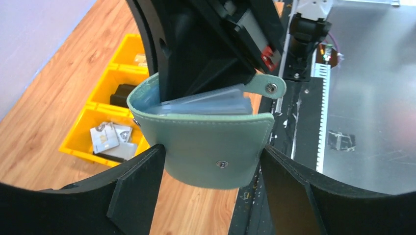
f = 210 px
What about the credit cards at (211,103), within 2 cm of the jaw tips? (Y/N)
N
